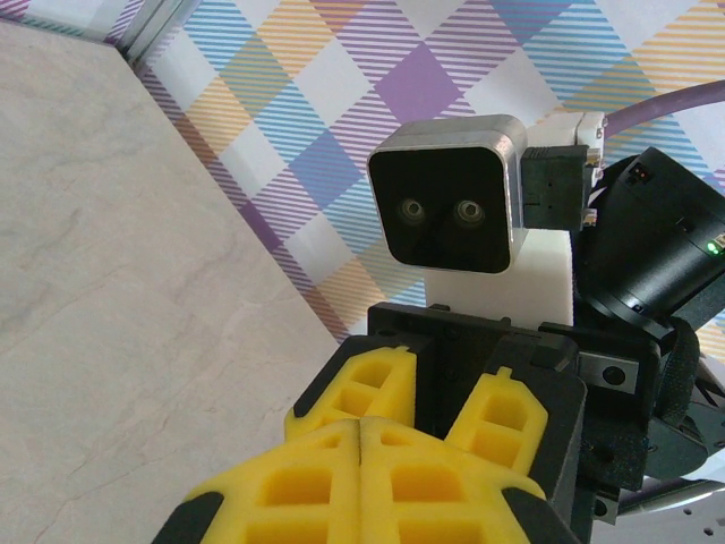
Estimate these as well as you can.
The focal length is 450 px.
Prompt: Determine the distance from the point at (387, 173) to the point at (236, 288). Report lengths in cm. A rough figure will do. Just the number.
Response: 45

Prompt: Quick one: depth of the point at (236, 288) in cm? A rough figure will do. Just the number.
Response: 55

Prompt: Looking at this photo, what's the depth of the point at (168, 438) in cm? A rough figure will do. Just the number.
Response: 37

